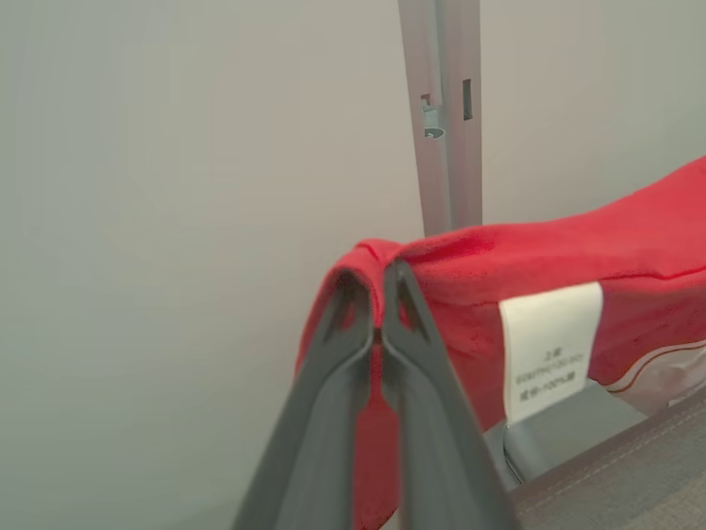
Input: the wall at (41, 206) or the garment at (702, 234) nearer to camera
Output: the garment
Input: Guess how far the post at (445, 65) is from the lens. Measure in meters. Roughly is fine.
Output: approximately 0.34m
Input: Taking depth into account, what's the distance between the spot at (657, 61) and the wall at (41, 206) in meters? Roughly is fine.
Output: approximately 0.52m
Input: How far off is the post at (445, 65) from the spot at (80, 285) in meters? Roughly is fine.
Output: approximately 0.32m
